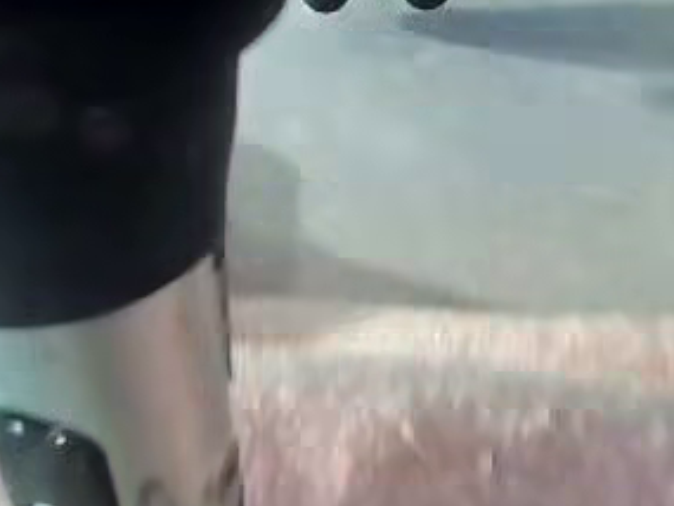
Query: Is the distance from the camera to the point at column 306, row 124 smaller than the distance from the camera to the point at column 223, row 422?
Result: No
Query: What's the spatial distance between the point at column 223, row 422 and the point at column 613, row 69 in cm?
Result: 11.9 centimetres
Query: depth from camera for the point at column 580, row 31
Use cm.
Result: 15.4 centimetres
Query: Distance of the point at column 578, row 256 from the lens in cm?
Result: 15.7 centimetres
Query: Measure how far the point at column 575, row 24 and the point at column 627, row 147 are from each other. Use cm.
Result: 2.9 centimetres
Query: What depth does the camera see the point at column 627, row 147 at in cm?
Result: 15.4 centimetres
